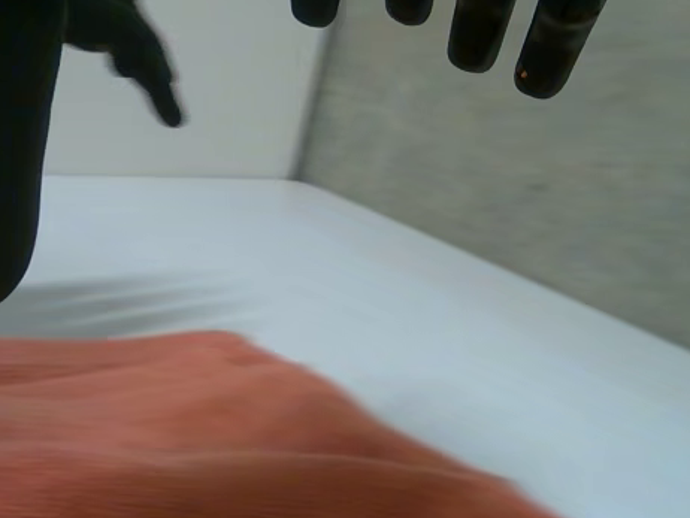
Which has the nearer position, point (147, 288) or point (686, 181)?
point (147, 288)

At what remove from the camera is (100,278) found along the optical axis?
40.7 cm

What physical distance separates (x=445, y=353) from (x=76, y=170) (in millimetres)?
439

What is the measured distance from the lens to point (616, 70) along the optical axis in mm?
604

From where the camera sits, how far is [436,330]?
480 mm

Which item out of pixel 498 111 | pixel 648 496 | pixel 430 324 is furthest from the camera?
pixel 498 111

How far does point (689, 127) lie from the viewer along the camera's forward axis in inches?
22.42

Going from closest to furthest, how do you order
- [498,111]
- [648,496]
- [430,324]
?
[648,496] → [430,324] → [498,111]

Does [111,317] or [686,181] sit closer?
[111,317]

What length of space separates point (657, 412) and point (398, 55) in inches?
20.30

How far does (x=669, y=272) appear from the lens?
59.2cm

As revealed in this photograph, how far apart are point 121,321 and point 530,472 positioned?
0.256 m

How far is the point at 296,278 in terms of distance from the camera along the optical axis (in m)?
0.501

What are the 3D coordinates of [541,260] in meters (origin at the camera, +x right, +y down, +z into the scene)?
(0.215, 0.001, 0.670)

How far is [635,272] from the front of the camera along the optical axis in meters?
0.612

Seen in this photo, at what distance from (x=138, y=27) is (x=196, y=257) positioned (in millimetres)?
255

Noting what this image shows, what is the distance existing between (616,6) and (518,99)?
0.128m

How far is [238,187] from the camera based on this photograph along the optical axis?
0.756m

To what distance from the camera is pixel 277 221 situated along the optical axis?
0.641 m

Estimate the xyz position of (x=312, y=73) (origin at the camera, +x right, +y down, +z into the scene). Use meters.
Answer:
(-0.046, -0.267, 0.836)

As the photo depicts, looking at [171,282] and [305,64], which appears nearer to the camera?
[171,282]

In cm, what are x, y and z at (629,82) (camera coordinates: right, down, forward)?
(28.1, -17.5, 59.7)

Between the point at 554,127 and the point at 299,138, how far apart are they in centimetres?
36.8
